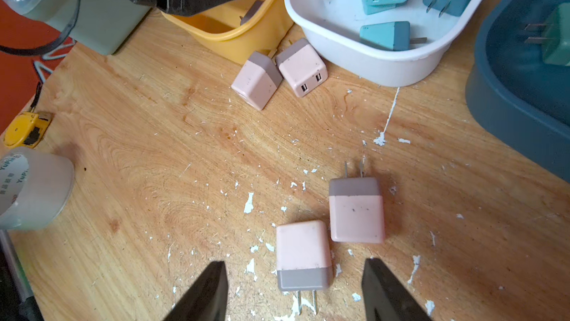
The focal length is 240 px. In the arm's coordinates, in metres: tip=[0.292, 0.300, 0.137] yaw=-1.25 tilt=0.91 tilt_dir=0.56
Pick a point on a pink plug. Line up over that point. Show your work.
Pink plug: pixel (304, 255)
Going straight down, the gripper lands at: (337, 260)
Gap right in the image ≈ -0.022 m
Gap up in the image ≈ 0.003 m
Image right, in the arm's axes = (cos(yaw), sin(yaw)) = (cos(-1.25), sin(-1.25)) = (0.315, -0.949)
Image up, in the arm's axes = (-sin(yaw), cos(yaw)) = (0.949, 0.315)
Move = gap right * image right + gap up * image up = -0.022 * (0.315, -0.949) + 0.003 * (0.949, 0.315) = (-0.004, 0.022) m
Target = tip + move = (0.292, 0.300) + (-0.004, 0.022) = (0.288, 0.322) m
Length of the move = sqrt((-0.004)^2 + 0.022^2) = 0.022 m
Already lined up (within 0.02 m)? 0.022 >= 0.02, so no
